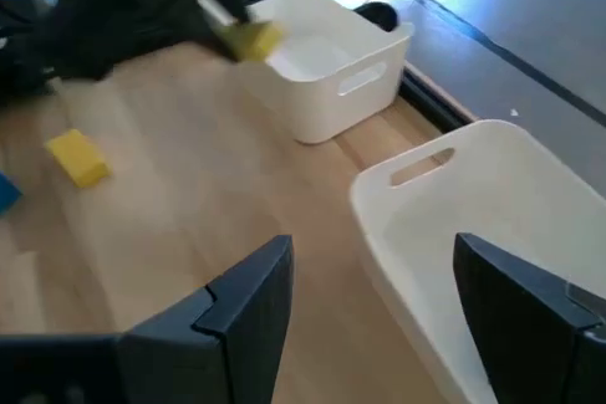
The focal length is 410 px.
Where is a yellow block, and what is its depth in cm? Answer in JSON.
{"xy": [74, 149], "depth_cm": 36.9}
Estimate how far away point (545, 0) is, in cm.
230.4
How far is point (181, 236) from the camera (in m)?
0.33
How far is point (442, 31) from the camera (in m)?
2.11
